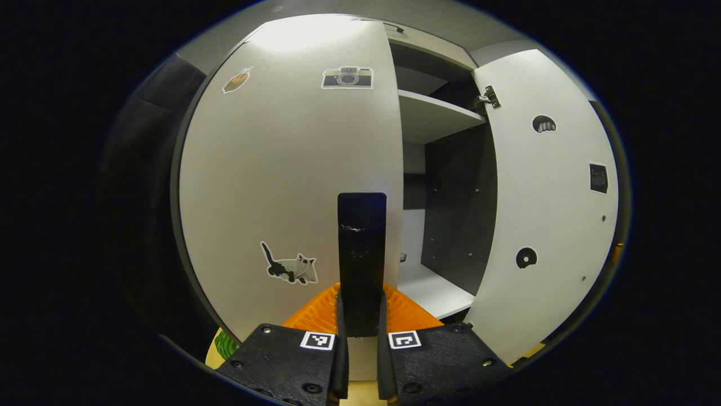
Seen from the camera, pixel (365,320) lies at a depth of thirteen centimetres.
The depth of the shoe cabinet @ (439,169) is forty-six centimetres.
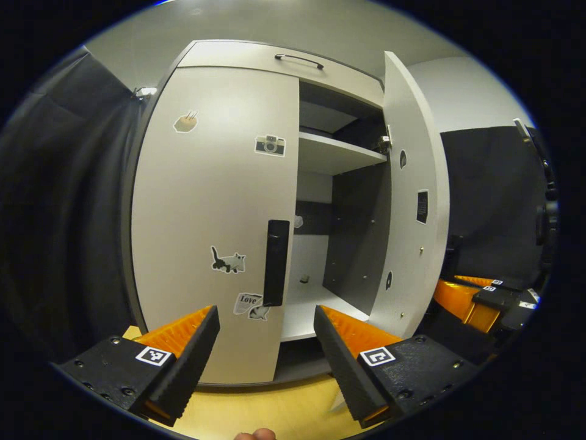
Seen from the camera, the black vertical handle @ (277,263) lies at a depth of twenty-six centimetres.
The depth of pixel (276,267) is twenty-six centimetres.
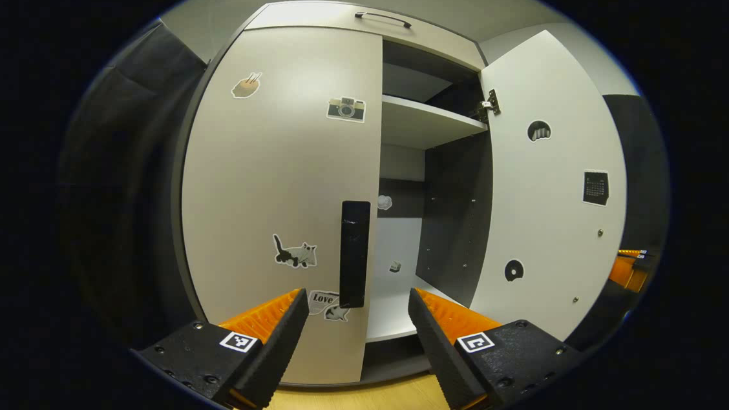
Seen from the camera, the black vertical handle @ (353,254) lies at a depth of twenty-two centimetres.
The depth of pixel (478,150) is thirty-eight centimetres.
